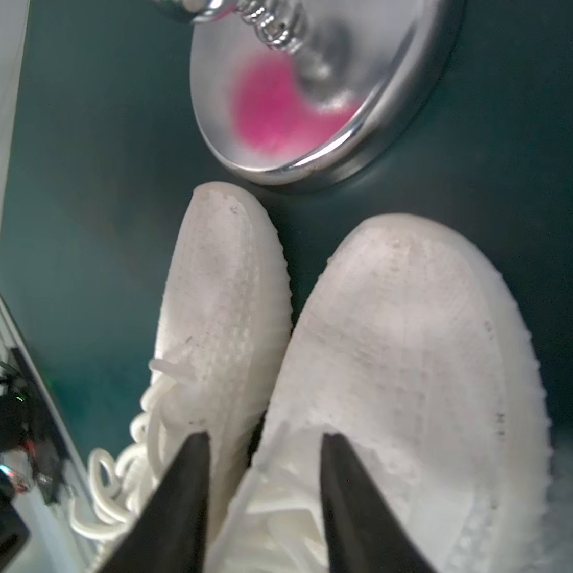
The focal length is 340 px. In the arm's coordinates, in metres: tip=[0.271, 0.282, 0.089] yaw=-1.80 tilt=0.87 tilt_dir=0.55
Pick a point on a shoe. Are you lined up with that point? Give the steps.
Shoe: at (408, 367)
Going straight down, the gripper lands at: (316, 425)
Offset right in the picture ~ 0.028 m
Offset up in the picture ~ 0.020 m
Picture right, in the arm's axes = (cos(yaw), sin(yaw)) = (cos(-1.80), sin(-1.80)) = (-0.227, -0.974)
Picture up, in the arm's axes = (-sin(yaw), cos(yaw)) = (0.974, -0.227)
Move = offset right * picture right + offset up * picture up = 0.028 * (-0.227, -0.974) + 0.020 * (0.974, -0.227) = (0.013, -0.032) m
Target = tip + move = (0.271, 0.282) + (0.013, -0.032) = (0.284, 0.250) m
Distance to move = sqrt(0.013**2 + (-0.032)**2) = 0.035 m
Lined up (within 0.02 m)? 0.035 >= 0.02, so no
